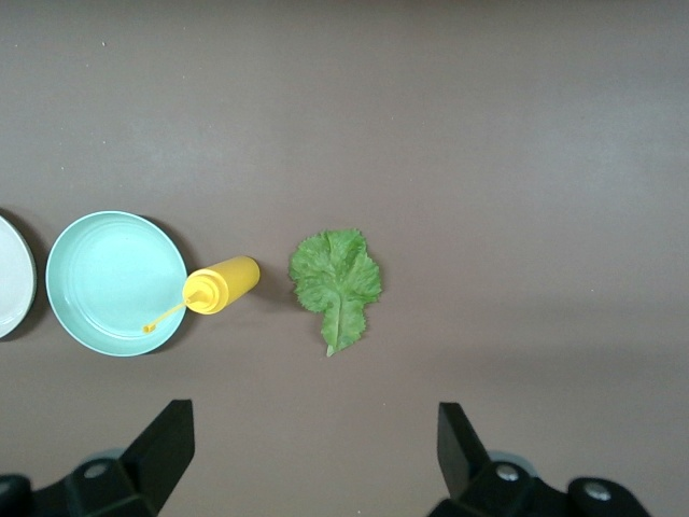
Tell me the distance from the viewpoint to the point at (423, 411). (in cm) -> 57.6 centimeters.
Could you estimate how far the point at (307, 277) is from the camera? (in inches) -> 21.7 inches.
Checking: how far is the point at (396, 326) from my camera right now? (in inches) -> 22.2 inches.
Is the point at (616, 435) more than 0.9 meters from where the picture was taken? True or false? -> False.
